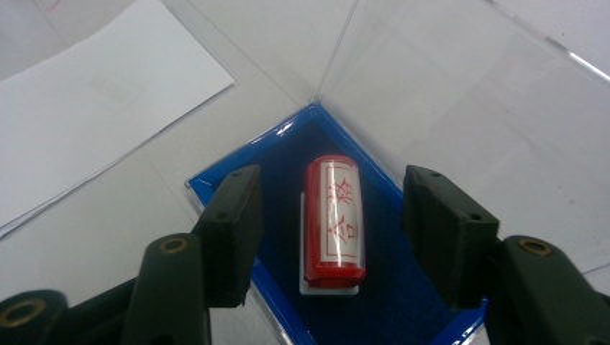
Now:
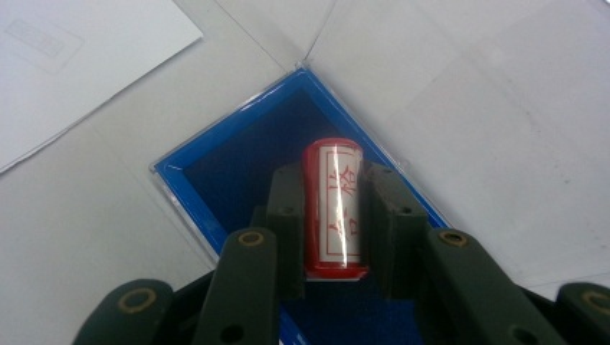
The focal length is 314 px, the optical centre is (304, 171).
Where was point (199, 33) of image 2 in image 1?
[231, 80]
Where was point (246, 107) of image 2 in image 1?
[266, 135]
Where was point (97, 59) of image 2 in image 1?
[151, 102]
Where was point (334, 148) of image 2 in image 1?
[331, 163]
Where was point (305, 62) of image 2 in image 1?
[317, 98]
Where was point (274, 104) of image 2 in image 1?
[289, 132]
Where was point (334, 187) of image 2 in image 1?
[332, 197]
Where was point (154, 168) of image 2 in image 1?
[189, 184]
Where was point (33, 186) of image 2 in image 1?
[94, 200]
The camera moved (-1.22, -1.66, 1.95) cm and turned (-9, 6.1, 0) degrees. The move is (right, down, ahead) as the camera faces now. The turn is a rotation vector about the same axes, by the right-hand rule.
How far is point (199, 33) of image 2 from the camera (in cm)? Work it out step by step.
Same point in image 1: (231, 80)
Lens distortion: small
Without the rotation = (231, 80) rotated by (9, -6.1, 0) degrees = (189, 19)
Shift in y = 19 − 33 = -14 px
Pixels from centre = 19 − 171 = -152 px
Depth = (focal length × move down − pixels from centre × move ahead) ÷ shift = (314 × (-1.66) − (-152) × 1.95) ÷ (-14) = (-521.24 − (-296.4)) ÷ (-14) = -224.84 ÷ (-14) = 16.1 cm
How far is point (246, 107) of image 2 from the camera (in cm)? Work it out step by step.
Same point in image 1: (266, 135)
Lens distortion: small
Without the rotation = (266, 135) rotated by (9, -6.1, 0) degrees = (230, 82)
Shift in y = 82 − 107 = -25 px
Pixels from centre = 82 − 171 = -89 px
Depth = (focal length × move down − pixels from centre × move ahead) ÷ shift = (314 × (-1.66) − (-89) × 1.95) ÷ (-25) = (-521.24 − (-173.55)) ÷ (-25) = -347.69 ÷ (-25) = 13.9 cm
